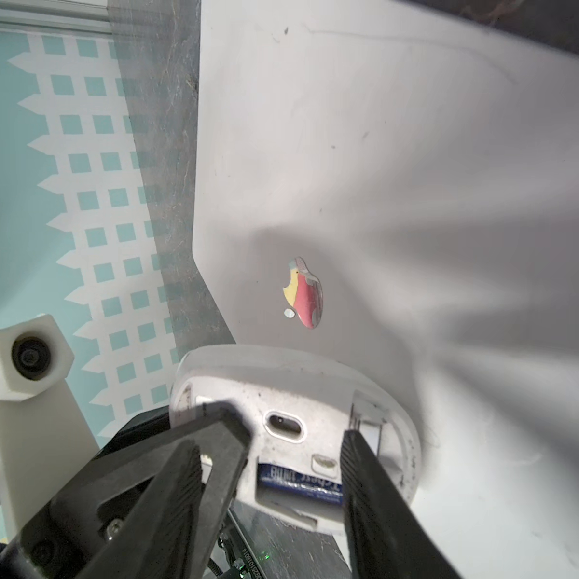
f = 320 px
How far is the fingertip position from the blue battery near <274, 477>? approximately 3.7 centimeters
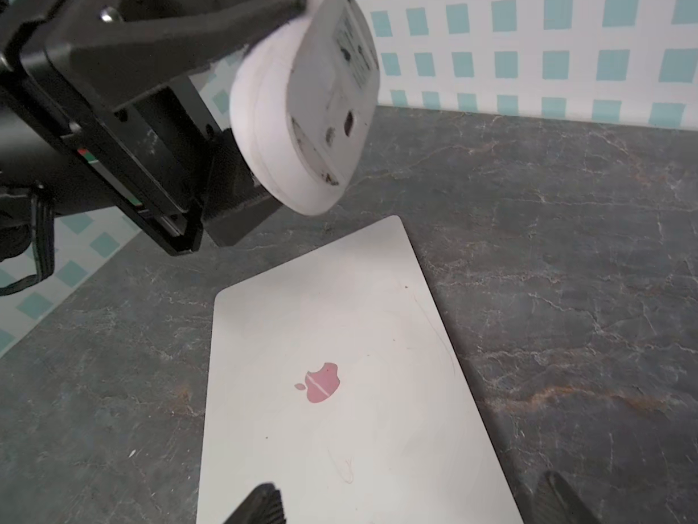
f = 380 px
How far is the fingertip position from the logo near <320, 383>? approximately 23.0 centimeters
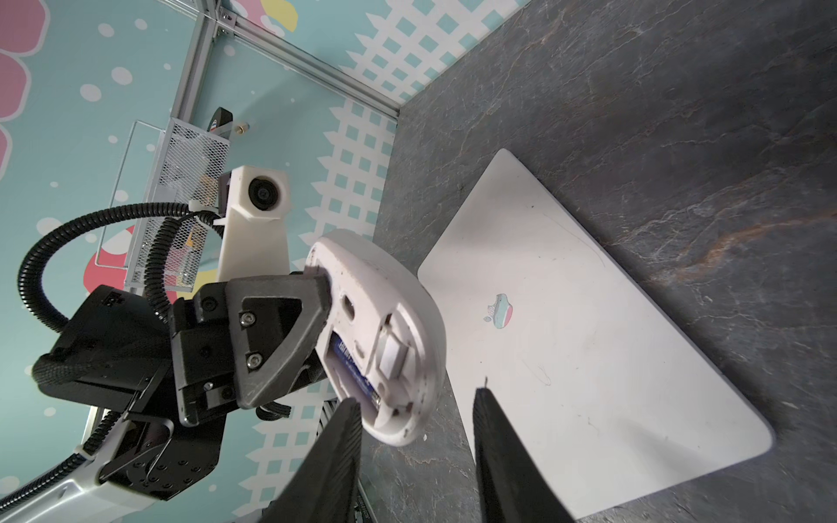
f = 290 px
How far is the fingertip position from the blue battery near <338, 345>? approximately 5.5 centimeters
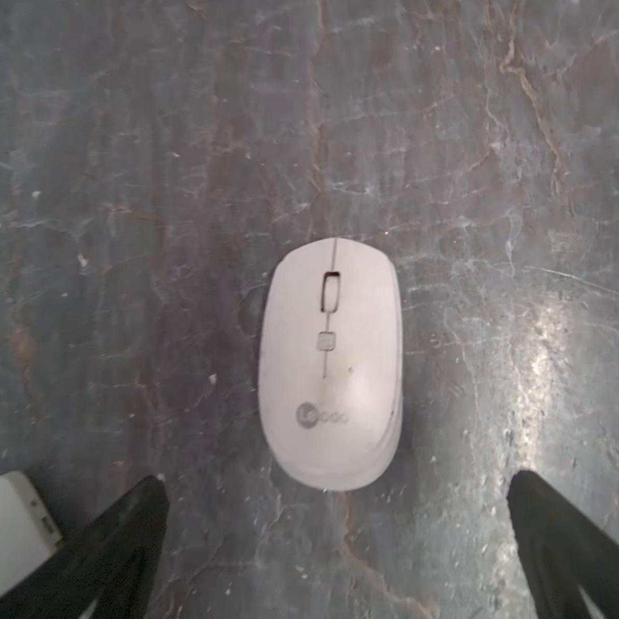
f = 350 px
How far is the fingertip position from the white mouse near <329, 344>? approximately 5.2 centimeters
